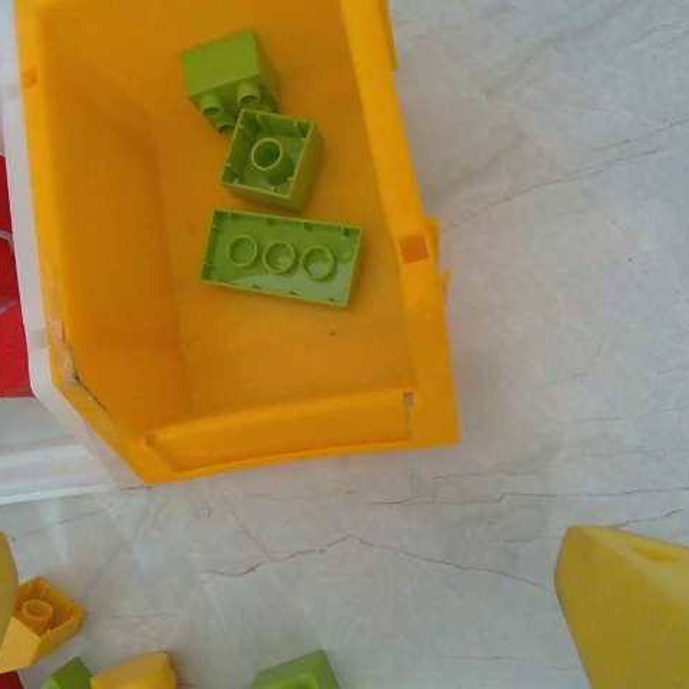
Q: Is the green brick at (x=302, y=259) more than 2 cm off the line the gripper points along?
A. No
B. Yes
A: A
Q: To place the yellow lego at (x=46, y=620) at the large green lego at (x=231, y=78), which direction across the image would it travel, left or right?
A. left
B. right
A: B
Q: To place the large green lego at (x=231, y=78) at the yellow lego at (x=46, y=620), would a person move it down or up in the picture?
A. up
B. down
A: B
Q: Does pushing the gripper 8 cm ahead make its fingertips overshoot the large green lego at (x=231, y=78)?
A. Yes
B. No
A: B
